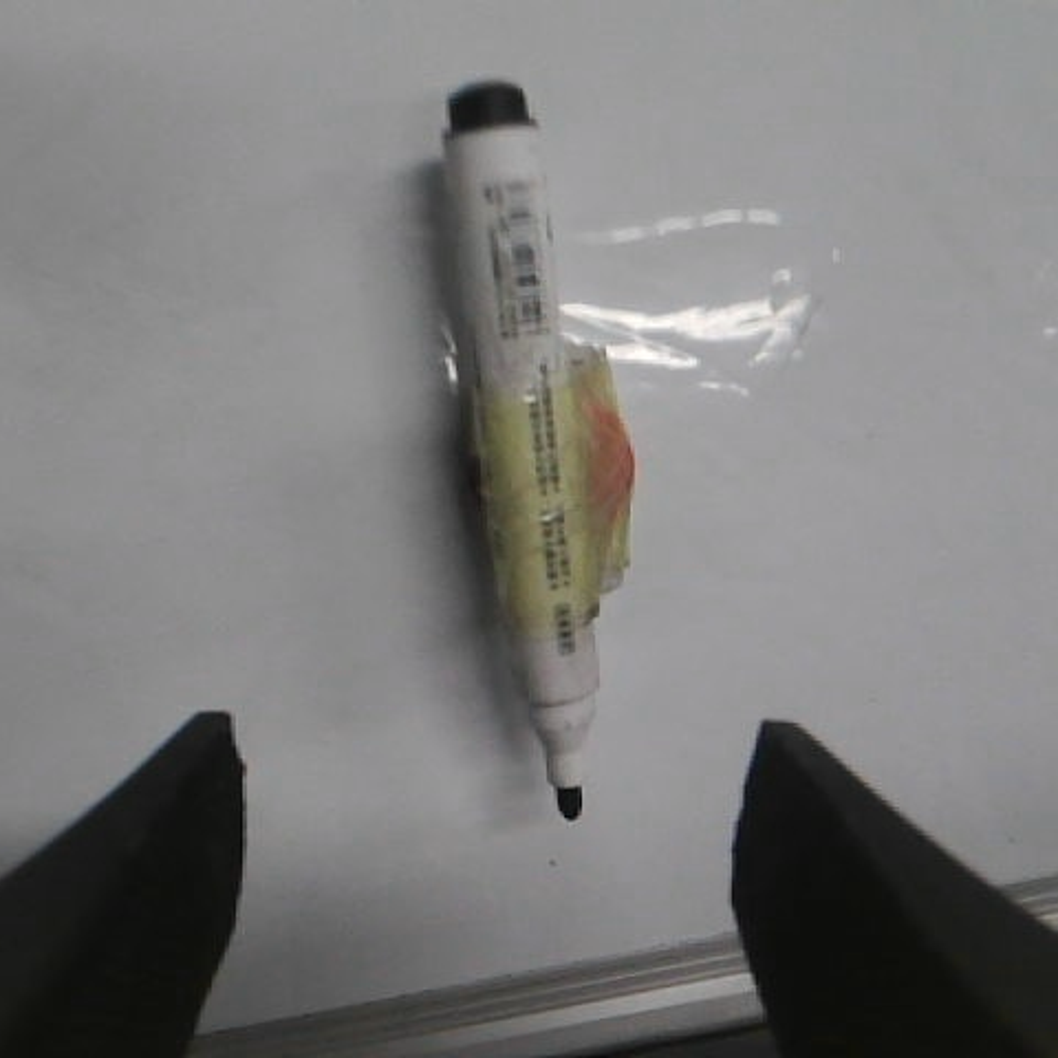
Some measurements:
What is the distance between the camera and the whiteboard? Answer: around 7.9 in
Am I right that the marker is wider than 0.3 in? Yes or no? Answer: yes
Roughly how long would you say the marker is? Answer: around 5.4 in
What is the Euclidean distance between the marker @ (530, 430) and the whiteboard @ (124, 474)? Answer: around 3.0 in
